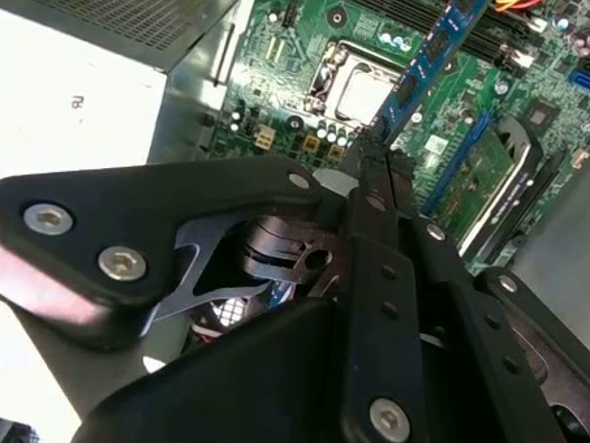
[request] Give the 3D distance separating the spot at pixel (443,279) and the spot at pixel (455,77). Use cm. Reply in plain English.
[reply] Straight-line distance, the spot at pixel (443,279) to the spot at pixel (455,77): 24.6 cm.
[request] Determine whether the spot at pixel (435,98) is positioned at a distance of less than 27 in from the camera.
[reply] Yep
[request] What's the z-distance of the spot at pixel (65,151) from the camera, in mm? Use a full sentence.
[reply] The spot at pixel (65,151) is at a depth of 212 mm.
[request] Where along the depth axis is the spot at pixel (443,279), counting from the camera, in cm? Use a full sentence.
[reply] Seen from the camera, the spot at pixel (443,279) lies at a depth of 10.5 cm.
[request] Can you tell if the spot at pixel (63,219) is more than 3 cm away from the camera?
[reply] Yep
